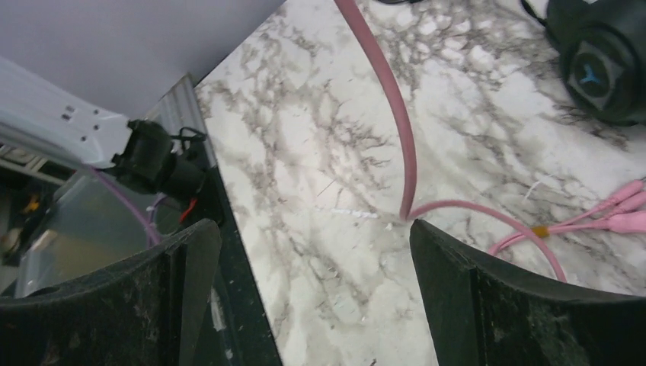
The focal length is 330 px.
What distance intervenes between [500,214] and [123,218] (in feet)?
2.049

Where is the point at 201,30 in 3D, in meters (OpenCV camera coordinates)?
(-0.242, -0.304, 0.644)

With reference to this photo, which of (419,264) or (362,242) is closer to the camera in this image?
(419,264)

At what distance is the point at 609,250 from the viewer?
0.252 metres

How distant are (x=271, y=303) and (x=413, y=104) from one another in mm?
287

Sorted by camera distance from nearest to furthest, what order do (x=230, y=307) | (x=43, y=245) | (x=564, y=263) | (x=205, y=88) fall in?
(x=564, y=263) → (x=230, y=307) → (x=205, y=88) → (x=43, y=245)

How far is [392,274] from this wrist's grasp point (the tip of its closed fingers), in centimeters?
20.7

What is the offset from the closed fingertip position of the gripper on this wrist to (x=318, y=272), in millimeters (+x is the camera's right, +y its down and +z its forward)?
(-2, 79, 222)

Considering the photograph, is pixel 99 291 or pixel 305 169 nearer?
pixel 99 291

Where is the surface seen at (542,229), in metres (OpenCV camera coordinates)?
(0.184, 0.038, 0.277)

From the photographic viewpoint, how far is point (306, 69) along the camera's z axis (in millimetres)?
510

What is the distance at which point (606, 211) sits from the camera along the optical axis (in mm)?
261

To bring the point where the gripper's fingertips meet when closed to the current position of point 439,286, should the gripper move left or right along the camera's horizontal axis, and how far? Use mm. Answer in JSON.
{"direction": "right", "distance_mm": 44}

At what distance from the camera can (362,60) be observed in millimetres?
458

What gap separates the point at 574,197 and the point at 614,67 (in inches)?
4.13

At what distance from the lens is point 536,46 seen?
0.340m

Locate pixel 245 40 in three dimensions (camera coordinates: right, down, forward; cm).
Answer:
(-15.2, -27.9, 63.3)

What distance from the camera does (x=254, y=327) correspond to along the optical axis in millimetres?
385

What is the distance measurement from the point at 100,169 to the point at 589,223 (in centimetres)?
52.3

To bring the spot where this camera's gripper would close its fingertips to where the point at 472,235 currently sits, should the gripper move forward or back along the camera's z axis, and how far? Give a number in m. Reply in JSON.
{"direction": "forward", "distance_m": 0.156}

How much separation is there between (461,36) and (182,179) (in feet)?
1.378

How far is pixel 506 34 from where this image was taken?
0.363 metres

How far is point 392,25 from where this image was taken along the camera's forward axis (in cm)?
45.3

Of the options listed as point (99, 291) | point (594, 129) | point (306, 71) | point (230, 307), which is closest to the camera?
point (99, 291)

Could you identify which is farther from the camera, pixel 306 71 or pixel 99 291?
pixel 306 71

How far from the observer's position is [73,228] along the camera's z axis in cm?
69.8

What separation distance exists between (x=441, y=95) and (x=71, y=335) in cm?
38.5
